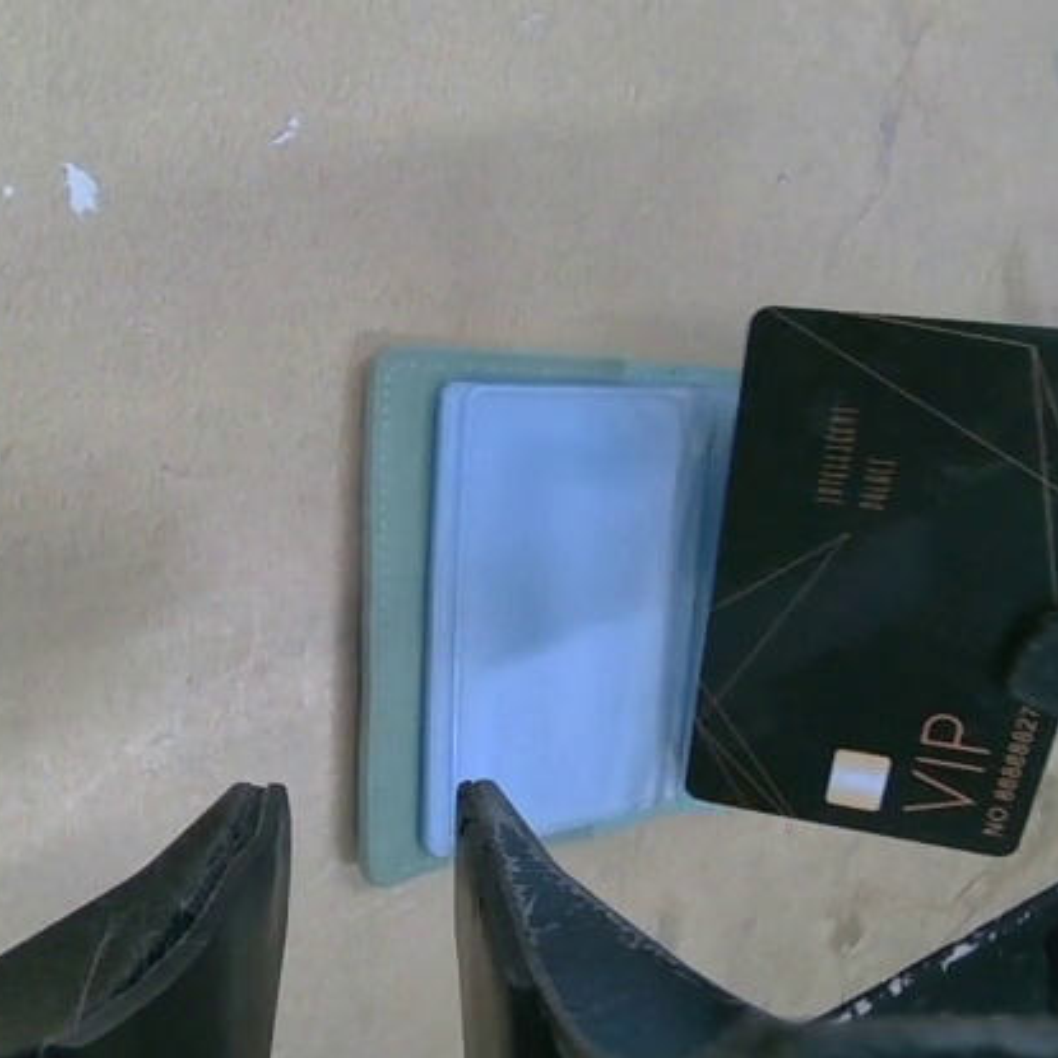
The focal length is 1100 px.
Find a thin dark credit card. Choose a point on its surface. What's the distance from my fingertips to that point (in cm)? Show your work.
Where the fingertips would meet: at (369, 808), depth ≈ 14.8 cm
Thin dark credit card: at (939, 439), depth ≈ 15.6 cm
Forward = object depth - fingertip depth = 15.6 - 14.8 = 0.8 cm
Right of the fingertips ≈ 8.1 cm
Down from the fingertips ≈ -5.1 cm
Distance = sqrt(forward^2 + right^2 + down^2) = sqrt(0.8^2 + 8.1^2 + (-5.1)^2) = 9.6 cm
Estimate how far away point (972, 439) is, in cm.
15.4
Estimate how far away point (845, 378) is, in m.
0.16
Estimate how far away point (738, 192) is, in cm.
23.5
